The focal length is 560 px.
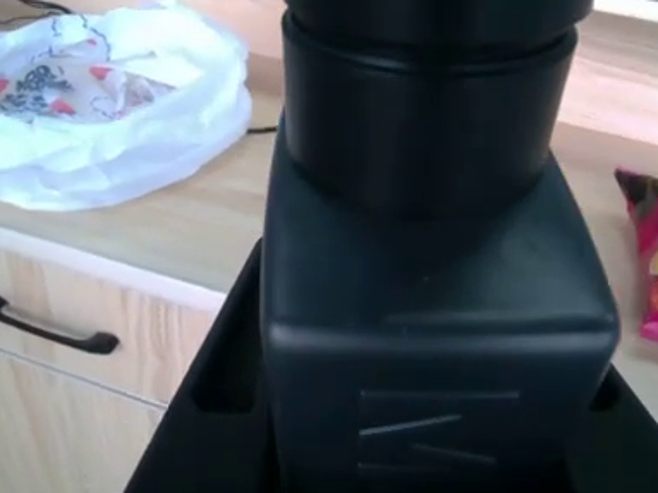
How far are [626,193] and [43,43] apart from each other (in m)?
0.607

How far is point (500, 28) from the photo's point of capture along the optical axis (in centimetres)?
5.5

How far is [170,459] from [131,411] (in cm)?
40.1

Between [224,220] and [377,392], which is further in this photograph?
[224,220]

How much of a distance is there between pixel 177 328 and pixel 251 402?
303 millimetres

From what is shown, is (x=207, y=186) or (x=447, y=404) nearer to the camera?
(x=447, y=404)

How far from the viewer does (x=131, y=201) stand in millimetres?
433

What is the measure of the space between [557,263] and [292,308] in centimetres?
3.0

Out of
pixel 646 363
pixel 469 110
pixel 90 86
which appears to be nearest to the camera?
pixel 469 110

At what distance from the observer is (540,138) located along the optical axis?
67 millimetres

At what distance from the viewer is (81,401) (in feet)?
1.476

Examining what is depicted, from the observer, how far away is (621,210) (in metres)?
0.535

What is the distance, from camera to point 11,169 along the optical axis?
394mm

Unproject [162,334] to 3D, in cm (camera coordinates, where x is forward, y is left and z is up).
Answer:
(37.7, 11.2, -5.9)

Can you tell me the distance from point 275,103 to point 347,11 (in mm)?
623

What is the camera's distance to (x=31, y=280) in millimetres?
391

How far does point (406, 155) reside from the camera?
0.205ft

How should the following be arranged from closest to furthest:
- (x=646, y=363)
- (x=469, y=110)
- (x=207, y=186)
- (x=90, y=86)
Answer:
1. (x=469, y=110)
2. (x=646, y=363)
3. (x=207, y=186)
4. (x=90, y=86)

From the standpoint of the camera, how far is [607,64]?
2.126 feet

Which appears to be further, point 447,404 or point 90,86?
point 90,86

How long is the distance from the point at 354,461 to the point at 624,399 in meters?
0.043

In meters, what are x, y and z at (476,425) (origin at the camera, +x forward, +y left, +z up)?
(0.064, -0.017, -0.021)

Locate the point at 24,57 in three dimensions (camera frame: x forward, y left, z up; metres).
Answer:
(0.589, 0.313, 0.194)
